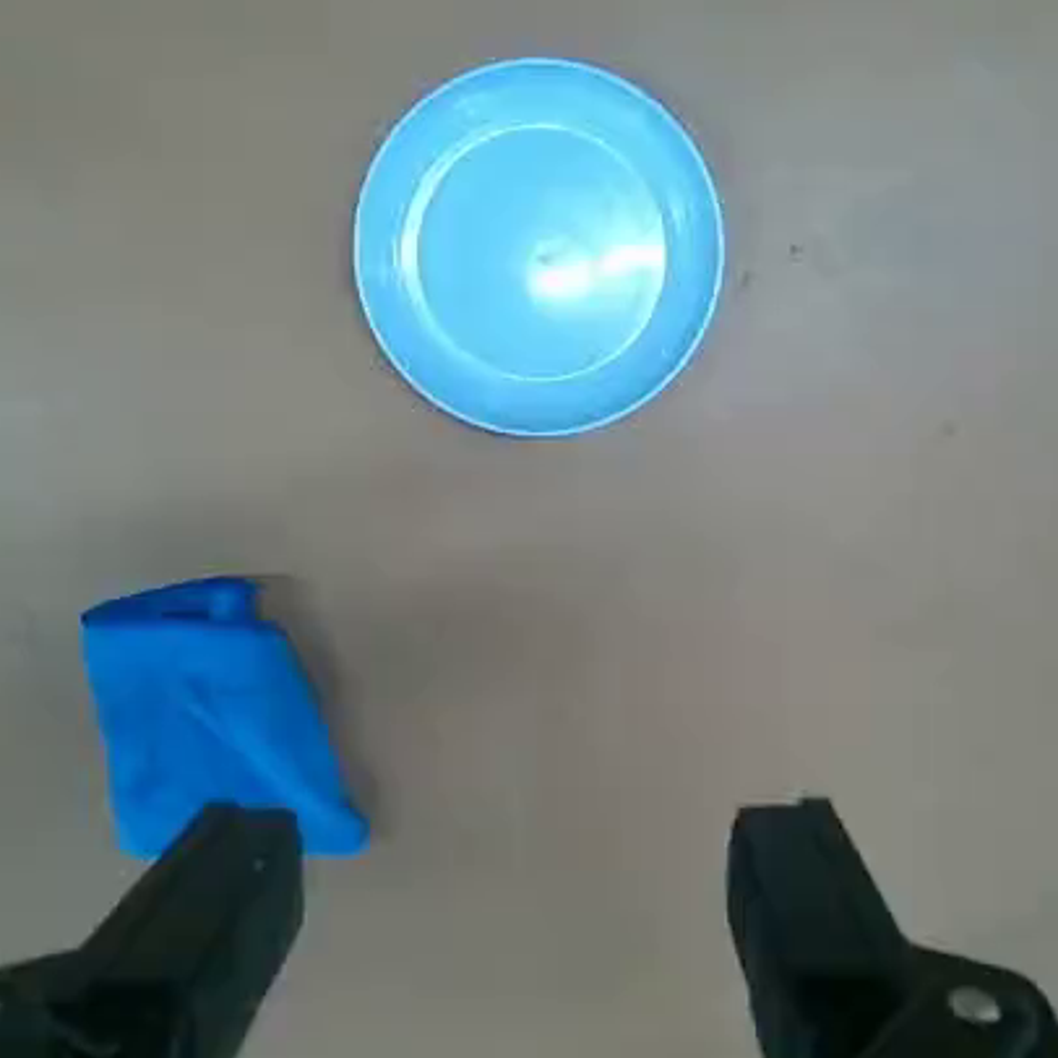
The breadth of the light blue plastic plate is about 0.20 m.
